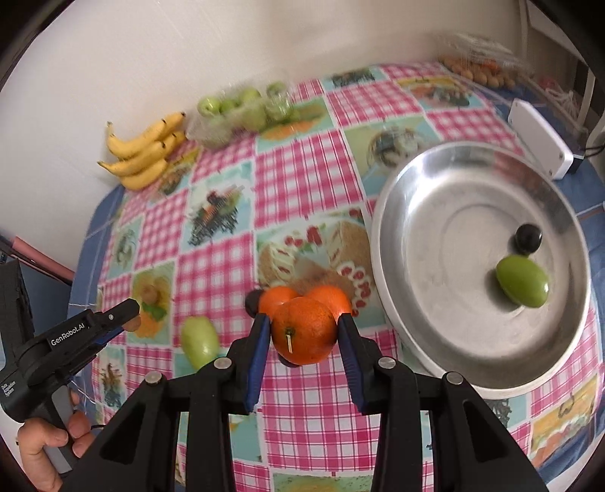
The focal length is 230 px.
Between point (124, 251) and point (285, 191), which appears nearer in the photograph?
point (285, 191)

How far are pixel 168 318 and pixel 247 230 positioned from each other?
14.9 cm

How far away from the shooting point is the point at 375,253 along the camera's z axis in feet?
0.53

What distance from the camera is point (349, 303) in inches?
6.47

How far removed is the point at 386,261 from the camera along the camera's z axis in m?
0.16

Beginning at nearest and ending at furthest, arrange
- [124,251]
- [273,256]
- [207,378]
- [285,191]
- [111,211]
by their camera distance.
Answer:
[207,378], [273,256], [285,191], [124,251], [111,211]

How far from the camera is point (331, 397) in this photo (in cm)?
16.2

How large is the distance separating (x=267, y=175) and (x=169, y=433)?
0.28 meters

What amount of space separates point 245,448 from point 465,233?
285 mm

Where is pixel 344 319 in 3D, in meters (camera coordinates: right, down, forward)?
(0.021, 0.029, 0.107)

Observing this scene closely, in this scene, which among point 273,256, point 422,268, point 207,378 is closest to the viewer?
point 207,378

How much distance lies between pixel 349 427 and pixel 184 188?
1.268 feet

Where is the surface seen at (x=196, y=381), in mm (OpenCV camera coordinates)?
(-35, 40, 64)

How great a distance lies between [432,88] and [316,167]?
0.25 m

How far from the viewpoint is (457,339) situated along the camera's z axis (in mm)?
144

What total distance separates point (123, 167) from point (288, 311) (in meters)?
0.51

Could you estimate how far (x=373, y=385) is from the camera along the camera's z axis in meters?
0.07

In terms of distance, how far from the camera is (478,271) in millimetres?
156

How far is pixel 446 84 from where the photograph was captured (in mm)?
240

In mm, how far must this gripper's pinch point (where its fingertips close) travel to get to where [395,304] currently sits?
66

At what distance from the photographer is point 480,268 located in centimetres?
15.6

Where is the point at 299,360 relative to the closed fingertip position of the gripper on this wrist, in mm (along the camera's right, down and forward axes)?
(-2, 14, -20)

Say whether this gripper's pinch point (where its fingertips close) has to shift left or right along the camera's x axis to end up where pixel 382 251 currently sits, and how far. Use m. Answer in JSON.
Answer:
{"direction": "right", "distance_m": 0.059}

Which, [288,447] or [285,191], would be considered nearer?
[288,447]

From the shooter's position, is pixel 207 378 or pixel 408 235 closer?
pixel 207 378

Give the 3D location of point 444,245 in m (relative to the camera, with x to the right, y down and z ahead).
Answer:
(0.125, -0.012, 0.174)

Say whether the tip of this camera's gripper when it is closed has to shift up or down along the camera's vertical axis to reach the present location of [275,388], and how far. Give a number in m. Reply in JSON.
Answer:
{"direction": "down", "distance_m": 0.075}
